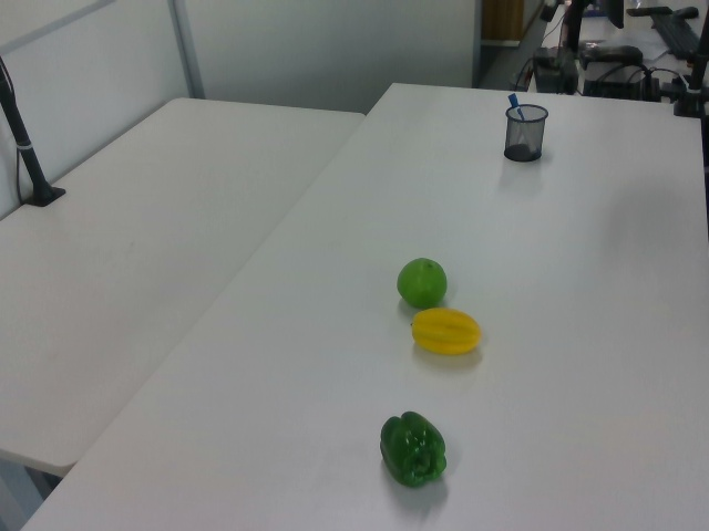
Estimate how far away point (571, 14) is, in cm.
120.0
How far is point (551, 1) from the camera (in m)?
1.12
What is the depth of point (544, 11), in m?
1.13
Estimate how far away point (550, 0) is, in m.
1.12
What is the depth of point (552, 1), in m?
1.12
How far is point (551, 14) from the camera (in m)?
1.13
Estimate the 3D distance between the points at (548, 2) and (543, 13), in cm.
1.9
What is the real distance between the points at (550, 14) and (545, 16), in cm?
0.8
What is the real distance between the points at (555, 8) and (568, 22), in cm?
9.5
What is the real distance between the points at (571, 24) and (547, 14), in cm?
9.9
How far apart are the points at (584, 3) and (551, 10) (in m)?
0.10
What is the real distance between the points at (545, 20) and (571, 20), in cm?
9.2
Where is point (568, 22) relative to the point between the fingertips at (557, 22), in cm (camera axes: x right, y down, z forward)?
2.9, -1.1, 3.0
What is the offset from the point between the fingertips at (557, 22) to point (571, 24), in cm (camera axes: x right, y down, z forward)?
3.2, -0.6, 2.8
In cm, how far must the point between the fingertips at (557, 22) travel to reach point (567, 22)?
4.3
